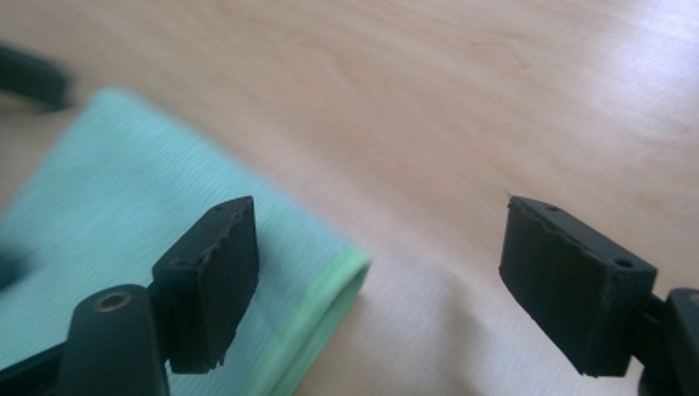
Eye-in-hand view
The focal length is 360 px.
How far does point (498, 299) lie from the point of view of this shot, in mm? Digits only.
128
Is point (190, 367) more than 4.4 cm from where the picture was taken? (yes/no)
Yes
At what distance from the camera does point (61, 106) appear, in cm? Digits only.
18.0
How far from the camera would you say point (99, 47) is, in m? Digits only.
0.201
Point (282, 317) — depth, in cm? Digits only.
8.9
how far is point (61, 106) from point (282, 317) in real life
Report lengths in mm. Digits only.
175
